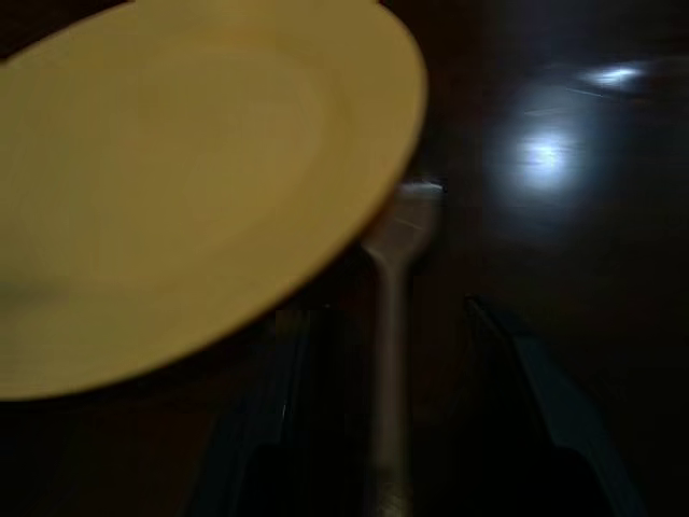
**Question:** What's the extra depth of the surface at (x=67, y=371) beyond the surface at (x=567, y=447) (cm)?
**Answer:** 3.3 centimeters

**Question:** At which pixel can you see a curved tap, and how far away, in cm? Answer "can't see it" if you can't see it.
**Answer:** can't see it

**Question:** Is the fork more distant from the camera than 21 centimeters? True or false? Answer "can't see it" if you can't see it.
**Answer:** False

